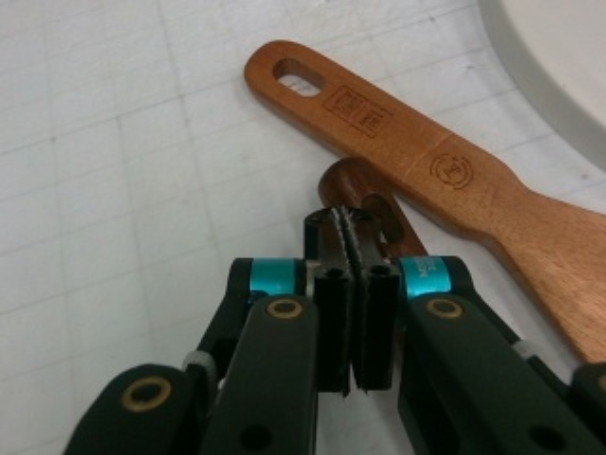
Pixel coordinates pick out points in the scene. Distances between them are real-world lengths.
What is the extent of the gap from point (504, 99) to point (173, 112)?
0.365ft

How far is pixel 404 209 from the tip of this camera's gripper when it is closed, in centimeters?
2.4

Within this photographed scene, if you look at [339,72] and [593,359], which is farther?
[339,72]

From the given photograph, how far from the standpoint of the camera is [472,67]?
5.49 inches

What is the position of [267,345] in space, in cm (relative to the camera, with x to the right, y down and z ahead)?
(-0.5, 1.7, 5.9)

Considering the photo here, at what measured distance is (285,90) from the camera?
5.30 inches

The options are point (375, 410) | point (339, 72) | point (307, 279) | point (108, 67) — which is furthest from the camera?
point (108, 67)

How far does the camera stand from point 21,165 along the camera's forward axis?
0.462ft

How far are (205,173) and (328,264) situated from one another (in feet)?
0.232

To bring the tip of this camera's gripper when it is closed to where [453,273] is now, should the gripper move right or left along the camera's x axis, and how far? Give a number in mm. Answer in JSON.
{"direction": "right", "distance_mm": 21}

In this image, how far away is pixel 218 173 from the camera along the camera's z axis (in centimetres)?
13.3

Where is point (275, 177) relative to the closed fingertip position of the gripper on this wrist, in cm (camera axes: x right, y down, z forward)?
(-1.6, -2.2, 1.8)

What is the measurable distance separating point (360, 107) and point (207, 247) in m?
0.063

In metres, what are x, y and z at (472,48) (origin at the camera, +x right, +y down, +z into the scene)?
(0.059, -0.062, 0.143)

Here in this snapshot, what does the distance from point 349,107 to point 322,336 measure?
0.256 feet

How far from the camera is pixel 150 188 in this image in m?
0.133

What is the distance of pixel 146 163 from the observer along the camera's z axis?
13.6cm

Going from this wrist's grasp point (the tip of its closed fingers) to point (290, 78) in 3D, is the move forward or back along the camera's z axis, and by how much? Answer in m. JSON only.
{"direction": "forward", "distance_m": 0.030}

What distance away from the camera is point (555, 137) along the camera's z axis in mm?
127

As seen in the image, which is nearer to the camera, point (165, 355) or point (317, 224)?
point (317, 224)

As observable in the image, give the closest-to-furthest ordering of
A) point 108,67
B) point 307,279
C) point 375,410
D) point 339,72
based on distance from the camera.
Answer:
point 307,279 < point 375,410 < point 339,72 < point 108,67

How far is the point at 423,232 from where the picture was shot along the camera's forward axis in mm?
116

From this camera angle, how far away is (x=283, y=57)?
0.139m

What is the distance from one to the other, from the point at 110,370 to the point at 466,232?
10.5cm

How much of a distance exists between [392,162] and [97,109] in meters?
0.107

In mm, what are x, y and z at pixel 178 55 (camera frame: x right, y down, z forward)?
(-47, -65, 153)

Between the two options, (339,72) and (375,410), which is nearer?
(375,410)
